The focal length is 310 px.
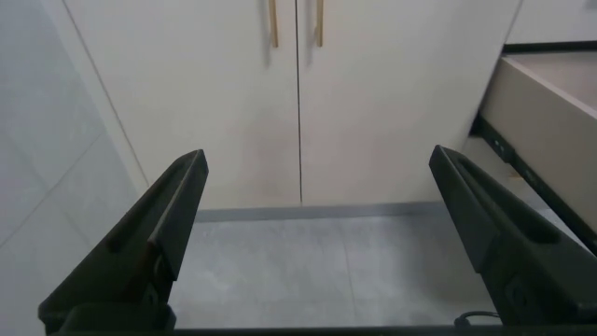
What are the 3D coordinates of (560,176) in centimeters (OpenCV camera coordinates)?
(42.9, 0.5, 48.8)

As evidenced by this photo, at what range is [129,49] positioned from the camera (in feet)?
1.803

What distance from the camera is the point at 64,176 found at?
53.1 cm

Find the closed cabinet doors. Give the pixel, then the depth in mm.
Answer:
(298,93), 630 mm

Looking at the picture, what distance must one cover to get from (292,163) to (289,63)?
0.256 metres

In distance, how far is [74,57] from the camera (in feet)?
1.811

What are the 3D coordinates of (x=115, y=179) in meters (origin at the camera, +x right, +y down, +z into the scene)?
(-0.410, 0.014, 0.681)

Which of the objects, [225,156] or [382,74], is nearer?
[382,74]

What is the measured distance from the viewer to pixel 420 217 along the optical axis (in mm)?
962

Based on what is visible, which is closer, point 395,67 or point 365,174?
point 395,67

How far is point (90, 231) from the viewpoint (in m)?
0.593

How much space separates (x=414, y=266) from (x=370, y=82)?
0.514 m

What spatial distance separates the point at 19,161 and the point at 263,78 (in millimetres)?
415

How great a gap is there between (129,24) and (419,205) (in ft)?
2.893

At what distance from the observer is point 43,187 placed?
48.5 centimetres

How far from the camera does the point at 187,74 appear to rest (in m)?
0.589

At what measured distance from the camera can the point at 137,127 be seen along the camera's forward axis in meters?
0.657

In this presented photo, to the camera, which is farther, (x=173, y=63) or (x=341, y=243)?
(x=341, y=243)
